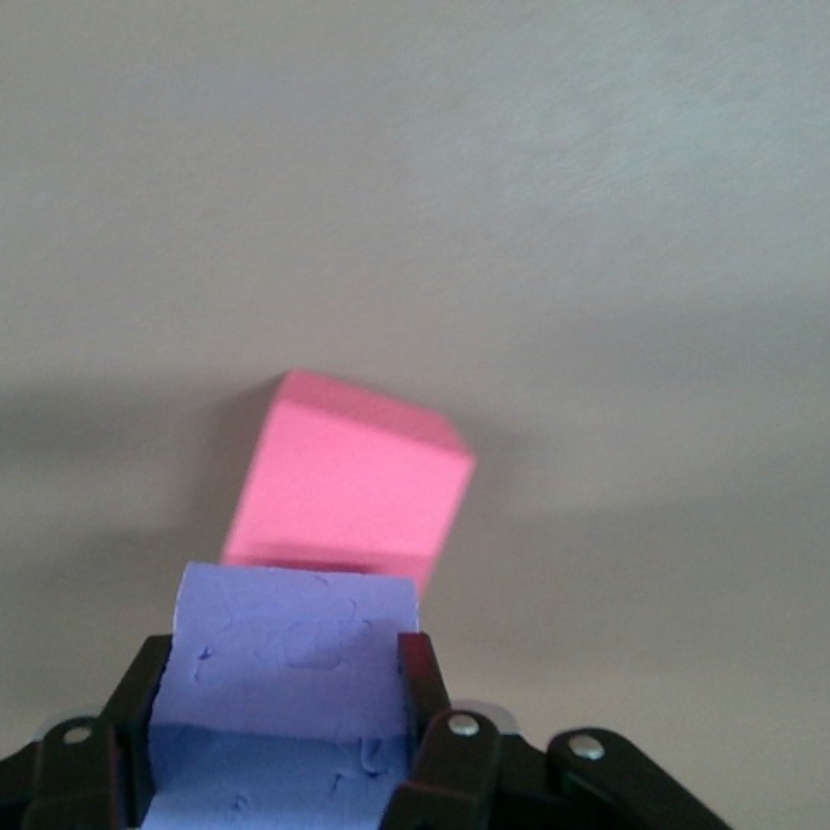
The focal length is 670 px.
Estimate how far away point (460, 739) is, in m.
0.111
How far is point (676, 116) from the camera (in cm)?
22.9
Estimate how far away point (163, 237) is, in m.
0.241
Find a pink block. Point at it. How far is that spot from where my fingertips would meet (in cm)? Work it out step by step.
Where the fingertips would meet: at (288, 661), depth: about 16.4 cm
Pink block: at (360, 474), depth: about 19.5 cm
Forward = object depth - fingertip depth = 19.5 - 16.4 = 3.1 cm
Right of the fingertips: about 1.9 cm
Down from the fingertips: about -4.3 cm
Total distance = sqrt(forward^2 + right^2 + down^2) = sqrt(3.1^2 + 1.9^2 + (-4.3)^2) = 5.6 cm
